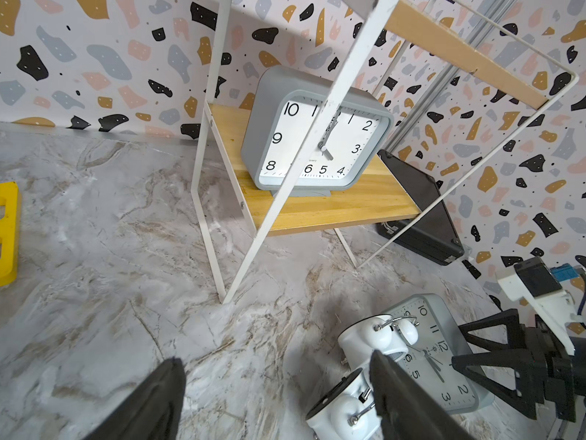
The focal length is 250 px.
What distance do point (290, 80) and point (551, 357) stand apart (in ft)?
1.213

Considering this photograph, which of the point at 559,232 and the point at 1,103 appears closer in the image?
the point at 1,103

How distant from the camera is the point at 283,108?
0.199 m

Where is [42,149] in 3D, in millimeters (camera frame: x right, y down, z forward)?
(-377, -100, 350)

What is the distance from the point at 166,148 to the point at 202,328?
1.074 ft

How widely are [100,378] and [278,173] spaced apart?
0.264 metres

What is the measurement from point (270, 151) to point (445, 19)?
65.0 centimetres

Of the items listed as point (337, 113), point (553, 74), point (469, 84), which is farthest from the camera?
point (469, 84)

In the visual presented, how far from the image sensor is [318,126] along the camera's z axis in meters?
0.154

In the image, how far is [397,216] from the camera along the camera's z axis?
0.360 m

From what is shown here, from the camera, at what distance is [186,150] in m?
0.480

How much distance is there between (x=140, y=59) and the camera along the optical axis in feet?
1.290

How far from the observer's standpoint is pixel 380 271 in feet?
1.707

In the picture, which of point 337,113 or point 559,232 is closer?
point 337,113

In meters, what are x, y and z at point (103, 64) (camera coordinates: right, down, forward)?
(-0.298, -0.229, 0.376)

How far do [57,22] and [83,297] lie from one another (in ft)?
1.131

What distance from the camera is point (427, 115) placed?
2.607ft

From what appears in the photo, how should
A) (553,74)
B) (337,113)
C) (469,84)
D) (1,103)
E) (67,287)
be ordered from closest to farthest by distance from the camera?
(337,113), (67,287), (1,103), (553,74), (469,84)

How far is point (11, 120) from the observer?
1.199 ft

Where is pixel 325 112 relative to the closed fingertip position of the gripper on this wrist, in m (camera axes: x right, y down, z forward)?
(0.024, -0.113, 0.055)

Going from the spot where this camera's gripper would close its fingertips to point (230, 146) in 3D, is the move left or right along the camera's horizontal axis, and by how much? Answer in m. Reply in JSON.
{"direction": "left", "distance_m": 0.068}

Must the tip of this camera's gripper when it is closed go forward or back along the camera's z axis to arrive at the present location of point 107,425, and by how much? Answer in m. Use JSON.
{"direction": "back", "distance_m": 0.036}

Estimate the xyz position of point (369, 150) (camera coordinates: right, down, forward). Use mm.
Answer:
(85, -73, 286)

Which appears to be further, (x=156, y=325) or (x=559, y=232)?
(x=559, y=232)

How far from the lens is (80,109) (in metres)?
0.403

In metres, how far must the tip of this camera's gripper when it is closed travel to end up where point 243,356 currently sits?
0.246

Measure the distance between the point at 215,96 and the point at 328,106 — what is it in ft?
1.384
